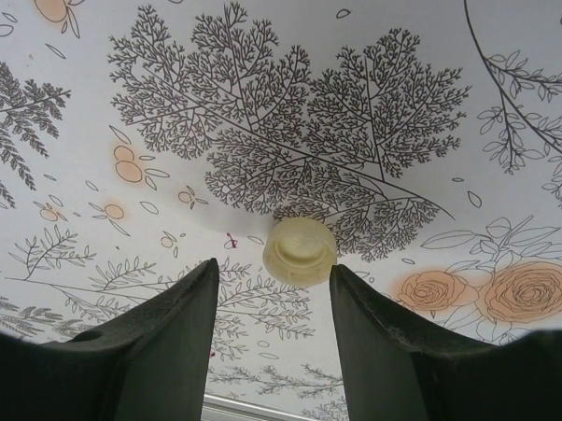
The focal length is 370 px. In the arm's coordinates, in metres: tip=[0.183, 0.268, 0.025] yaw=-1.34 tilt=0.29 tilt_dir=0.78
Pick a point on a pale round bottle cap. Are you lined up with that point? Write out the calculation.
Pale round bottle cap: pixel (300, 249)
Going straight down, the gripper lands at: (276, 259)
Offset right in the picture ≈ 0.009 m
Offset up in the picture ≈ 0.004 m
Picture right, in the arm's axes = (cos(yaw), sin(yaw)) = (cos(-1.34), sin(-1.34)) = (0.229, -0.973)
Picture up, in the arm's axes = (-sin(yaw), cos(yaw)) = (0.973, 0.229)
Move = offset right × picture right + offset up × picture up = 0.009 × (0.229, -0.973) + 0.004 × (0.973, 0.229) = (0.006, -0.008) m
New position = tip + move = (0.183, 0.268) + (0.006, -0.008) = (0.189, 0.260) m
Distance to move = √(0.006² + (-0.008)²) = 0.010 m
Lined up (within 0.02 m)? 0.010 < 0.02, so yes
